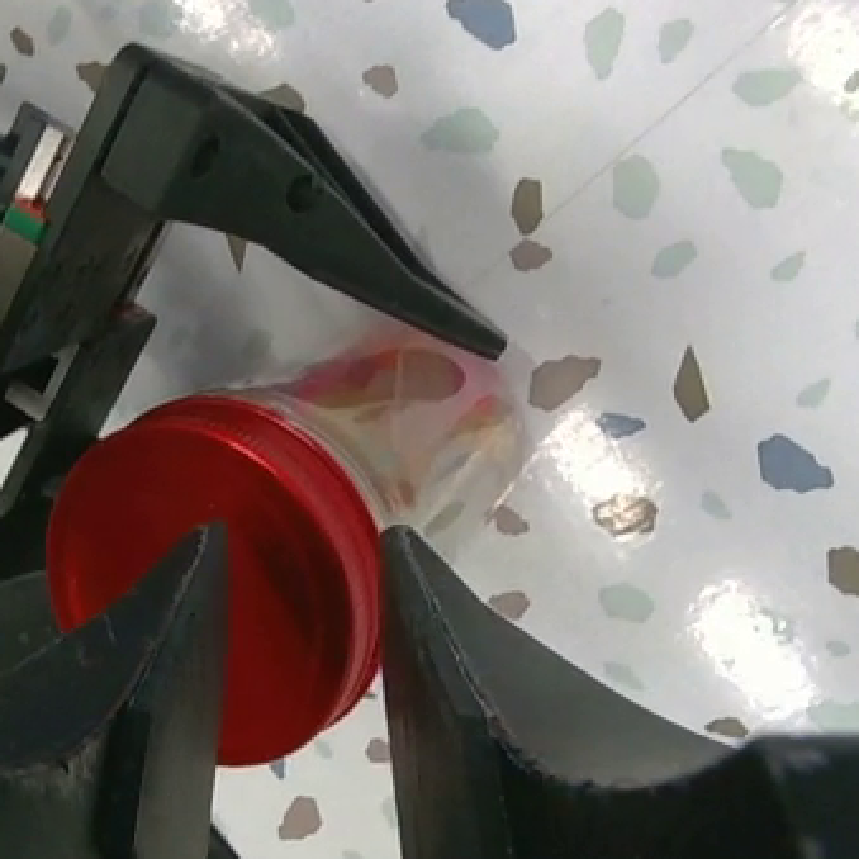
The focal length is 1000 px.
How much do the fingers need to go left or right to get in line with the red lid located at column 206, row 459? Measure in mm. Roughly 15 millimetres to the left for the red lid located at column 206, row 459.
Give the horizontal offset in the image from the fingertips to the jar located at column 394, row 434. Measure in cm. From here, 1.8 centimetres to the right.
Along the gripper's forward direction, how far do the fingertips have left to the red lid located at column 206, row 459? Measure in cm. 1.8 centimetres ahead.
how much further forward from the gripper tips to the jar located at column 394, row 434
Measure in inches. It's 1.7 inches.
